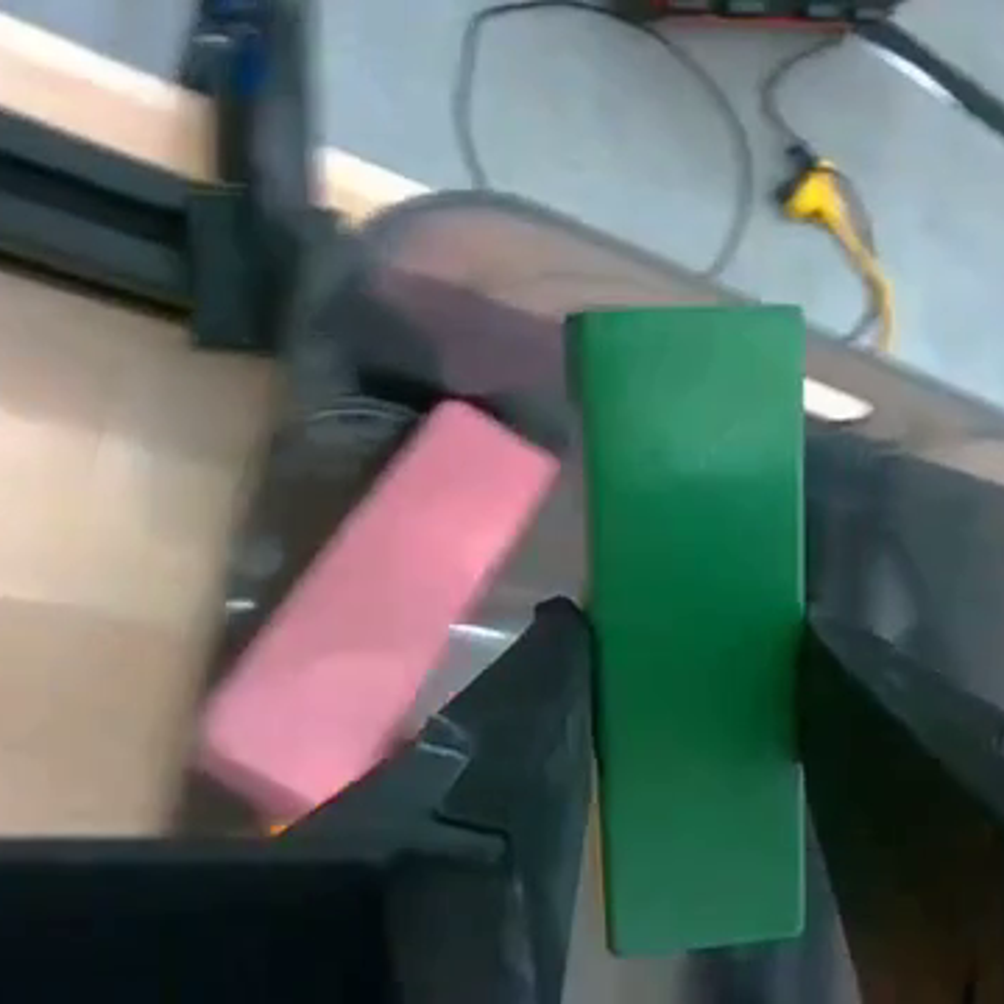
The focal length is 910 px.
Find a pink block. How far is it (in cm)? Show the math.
Location: (308, 709)
Edges: (246, 795), (515, 436)
Size in pixels = √((515 − 246)² + (795 − 436)²) = 449 px
Actual size ≈ 7.4 cm
Distance = focal length × actual size ÷ size in pixels = 910 × 7.4 ÷ 449 = 15.0 cm
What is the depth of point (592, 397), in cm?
9.3
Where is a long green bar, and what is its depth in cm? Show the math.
Location: (687, 372)
Edges: (686, 308), (686, 949)
Size in pixels = 949 − 308 = 641 px
Actual size ≈ 7.0 cm
Distance = focal length × actual size ÷ size in pixels = 910 × 7.0 ÷ 641 = 9.9 cm
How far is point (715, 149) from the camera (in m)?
1.303
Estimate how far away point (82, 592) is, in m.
0.152
